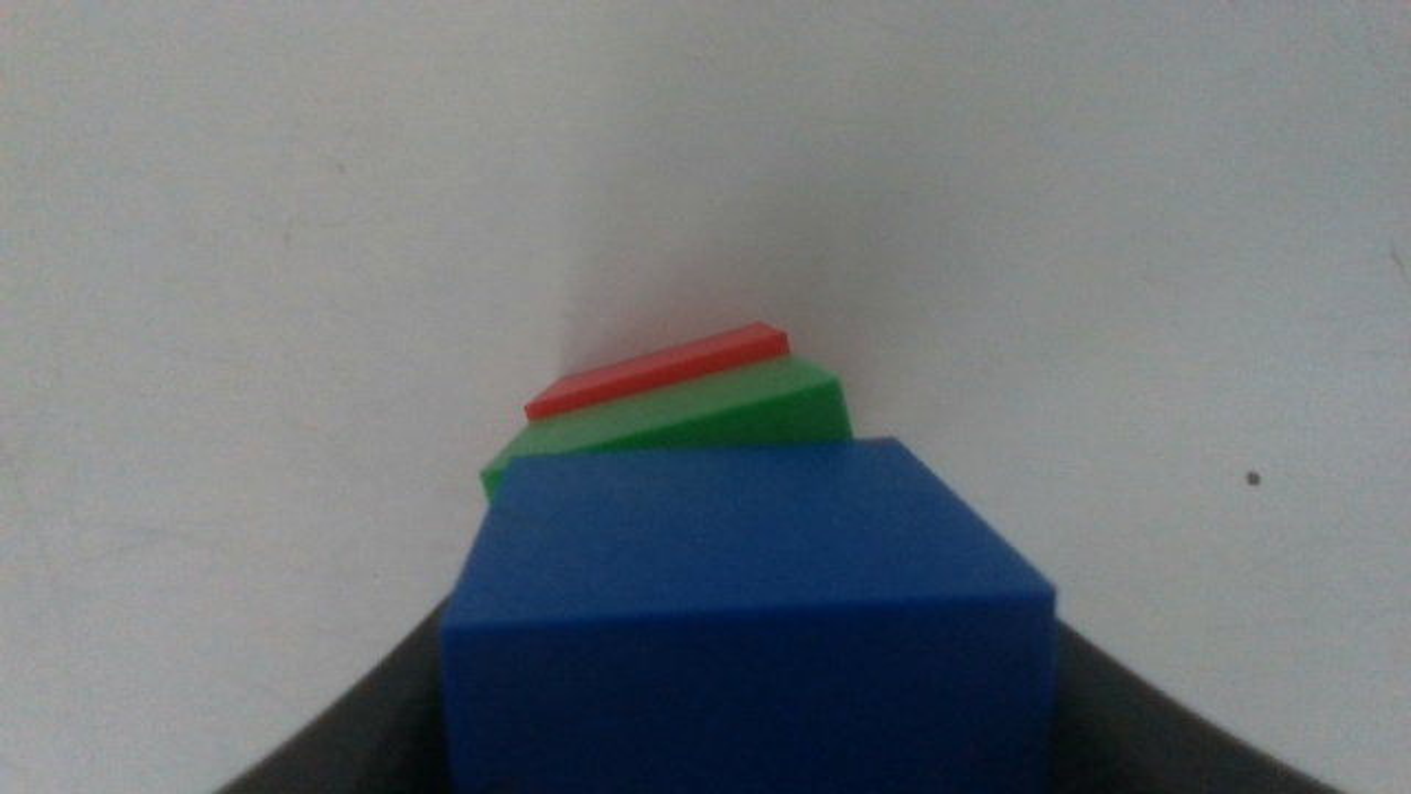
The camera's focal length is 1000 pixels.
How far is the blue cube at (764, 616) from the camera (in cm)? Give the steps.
Physical span ≈ 5.9 cm
Opposite edges: (444, 616), (1054, 616)
Span in the image = 1054 − 444 = 610 px
Depth = focal length × physical span ÷ span in the image = 1000 × 5.9 ÷ 610 = 9.7 cm
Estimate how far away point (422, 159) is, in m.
0.229
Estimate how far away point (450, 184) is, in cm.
23.0
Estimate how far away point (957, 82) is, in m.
0.233
